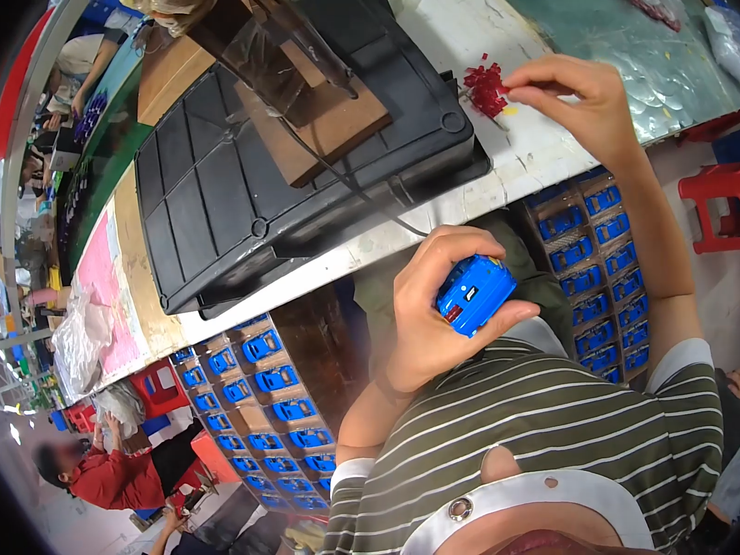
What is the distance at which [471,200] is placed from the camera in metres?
0.281

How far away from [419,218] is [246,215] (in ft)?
0.587

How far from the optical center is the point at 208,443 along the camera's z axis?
0.988m

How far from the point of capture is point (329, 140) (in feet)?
0.677

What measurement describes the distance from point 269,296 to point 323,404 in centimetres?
30.9

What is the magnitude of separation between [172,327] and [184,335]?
4.0cm

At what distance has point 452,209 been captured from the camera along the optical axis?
0.287 metres

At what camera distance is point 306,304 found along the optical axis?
0.654 m

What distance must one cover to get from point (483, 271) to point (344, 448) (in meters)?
0.303

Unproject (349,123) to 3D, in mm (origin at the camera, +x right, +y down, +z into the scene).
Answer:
(-17, -121, 201)

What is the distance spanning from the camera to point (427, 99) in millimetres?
198

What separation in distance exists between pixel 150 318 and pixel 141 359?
0.508 ft

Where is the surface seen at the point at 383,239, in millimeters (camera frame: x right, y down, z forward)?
(15, -42, 312)

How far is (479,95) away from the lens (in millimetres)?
259

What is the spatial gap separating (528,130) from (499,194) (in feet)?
0.286

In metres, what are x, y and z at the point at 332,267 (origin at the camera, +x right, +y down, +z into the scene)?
(-0.043, -0.011, 0.332)

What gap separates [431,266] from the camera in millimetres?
167

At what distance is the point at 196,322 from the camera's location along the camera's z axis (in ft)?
1.382
